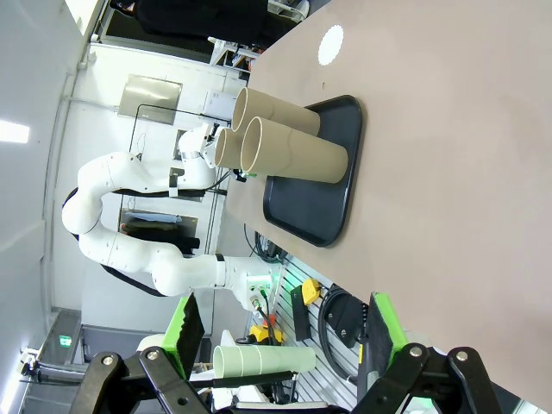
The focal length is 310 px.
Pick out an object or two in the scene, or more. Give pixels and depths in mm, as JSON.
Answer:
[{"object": "black tray", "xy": [323, 193], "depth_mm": 554}, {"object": "table", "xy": [449, 172], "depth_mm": 316}]

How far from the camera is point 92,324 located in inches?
152.74

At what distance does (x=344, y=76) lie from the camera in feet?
1.748

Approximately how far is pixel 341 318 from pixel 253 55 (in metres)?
2.926

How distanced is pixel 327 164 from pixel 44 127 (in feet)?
12.003

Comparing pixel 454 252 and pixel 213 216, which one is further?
pixel 213 216

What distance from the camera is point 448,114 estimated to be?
320 millimetres

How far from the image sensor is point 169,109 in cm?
395.8

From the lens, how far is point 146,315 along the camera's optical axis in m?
4.198

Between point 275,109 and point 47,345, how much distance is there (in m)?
4.555

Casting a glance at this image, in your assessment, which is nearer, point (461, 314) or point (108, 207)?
point (461, 314)

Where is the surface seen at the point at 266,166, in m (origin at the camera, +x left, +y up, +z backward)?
(0.016, 0.072, -0.444)

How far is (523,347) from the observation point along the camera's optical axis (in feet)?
0.665

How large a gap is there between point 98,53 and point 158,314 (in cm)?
386.6

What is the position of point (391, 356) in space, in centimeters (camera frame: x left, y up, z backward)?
(-4.0, -5.0, -9.9)

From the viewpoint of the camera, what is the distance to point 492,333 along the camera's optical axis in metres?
0.237

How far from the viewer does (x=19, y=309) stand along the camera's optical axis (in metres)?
2.506

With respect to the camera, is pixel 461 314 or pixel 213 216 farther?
pixel 213 216
